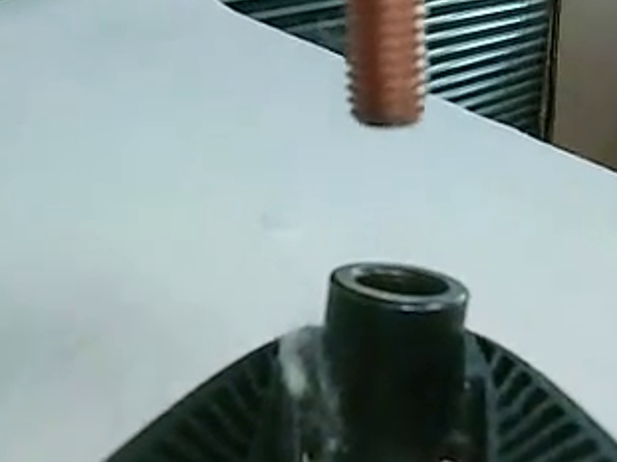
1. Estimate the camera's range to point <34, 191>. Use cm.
47.7 cm.
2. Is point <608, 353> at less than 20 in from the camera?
Yep.
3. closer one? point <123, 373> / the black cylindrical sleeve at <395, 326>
The black cylindrical sleeve at <395, 326>.
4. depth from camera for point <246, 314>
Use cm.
38.5 cm.
